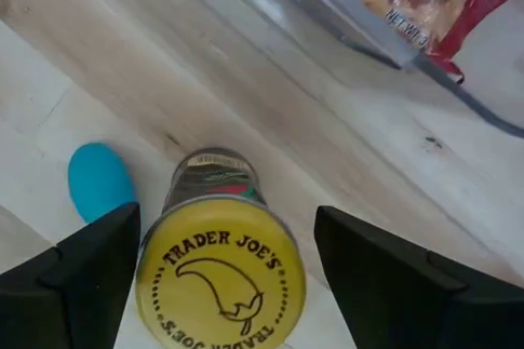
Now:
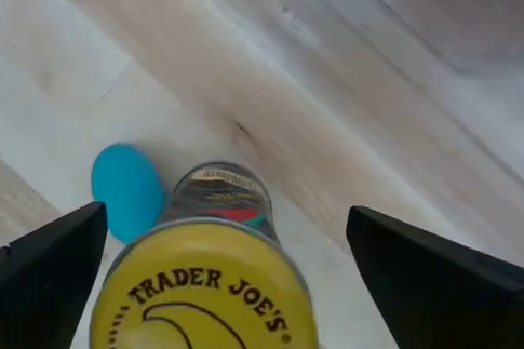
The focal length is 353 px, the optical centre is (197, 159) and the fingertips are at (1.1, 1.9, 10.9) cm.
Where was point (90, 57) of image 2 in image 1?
[33, 80]
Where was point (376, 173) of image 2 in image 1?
[288, 173]
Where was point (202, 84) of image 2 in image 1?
[137, 103]
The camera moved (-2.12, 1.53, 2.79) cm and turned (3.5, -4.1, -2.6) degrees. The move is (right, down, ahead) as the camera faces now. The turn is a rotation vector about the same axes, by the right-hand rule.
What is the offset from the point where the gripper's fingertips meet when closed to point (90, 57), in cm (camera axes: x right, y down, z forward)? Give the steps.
Same point in image 1: (33, 80)
Lens distortion: small
With the camera's turn undone = (33, 80) rotated by (-3.5, 4.1, 2.6) degrees = (68, 98)
Parallax in y = 98 - 57 = 41 px
Pixels from centre = 98 - 159 = -61 px
Depth = (focal length × move down - pixels from centre × move ahead) / parallax = (353 × 1.53 - (-61) × 2.79) / 41 = (540.09 - (-170.19)) / 41 = 710.28 / 41 = 17.3 cm
Right of the camera = (x - centre x) × depth / focal length = (90 - 197) × 17.3 / 353 = -5.2 cm
Down from the camera = (y - centre y) × depth / focal length = (57 - 159) × 17.3 / 353 = -5.0 cm
From the fingertips = (right, down, depth) - fingertips = (-5.2, -5.0, 17.3) - (1.1, 1.9, 10.9) = (-6.3, -6.9, 6.4) cm
Is that point where the fingertips would close? no
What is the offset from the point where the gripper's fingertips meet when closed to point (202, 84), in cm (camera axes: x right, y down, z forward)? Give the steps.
Same point in image 1: (137, 103)
Lens distortion: small
With the camera's turn undone = (137, 103) rotated by (-3.5, 4.1, 2.6) degrees = (165, 123)
Parallax in y = 123 - 84 = 39 px
Pixels from centre = 123 - 159 = -36 px
Depth = (focal length × move down - pixels from centre × move ahead) / parallax = (353 × 1.53 - (-36) × 2.79) / 39 = (540.09 - (-100.44)) / 39 = 640.53 / 39 = 16.4 cm
Right of the camera = (x - centre x) × depth / focal length = (202 - 197) × 16.4 / 353 = 0.2 cm
Down from the camera = (y - centre y) × depth / focal length = (84 - 159) × 16.4 / 353 = -3.5 cm
From the fingertips = (right, down, depth) - fingertips = (0.2, -3.5, 16.4) - (1.1, 1.9, 10.9) = (-0.9, -5.4, 5.5) cm
Is that point where the fingertips would close? no
